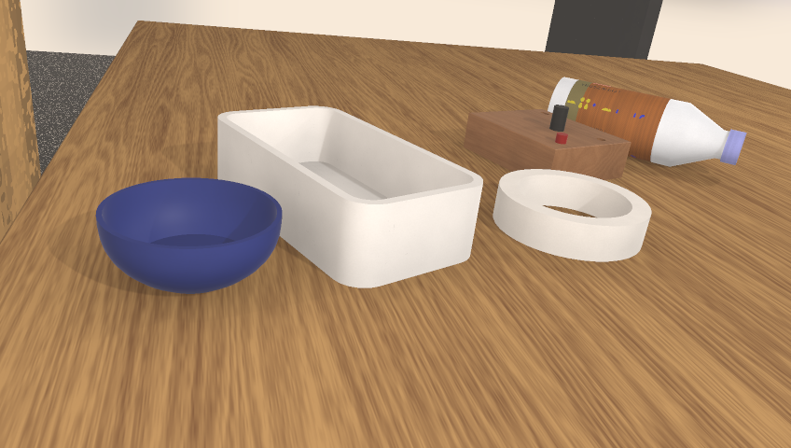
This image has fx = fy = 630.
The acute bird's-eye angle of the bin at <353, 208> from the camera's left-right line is 52 deg.
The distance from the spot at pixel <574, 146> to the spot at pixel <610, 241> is 14.1 centimeters.
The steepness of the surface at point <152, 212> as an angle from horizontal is 69 deg.
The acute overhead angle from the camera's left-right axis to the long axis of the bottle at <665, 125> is 32 deg.
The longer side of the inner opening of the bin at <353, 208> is 16.3 centimeters.
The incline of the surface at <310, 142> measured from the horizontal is 90 deg.
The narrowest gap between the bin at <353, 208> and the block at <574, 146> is 13.7 centimeters.
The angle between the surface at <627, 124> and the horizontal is 81 deg.
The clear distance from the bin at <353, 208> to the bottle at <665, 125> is 24.3 centimeters.
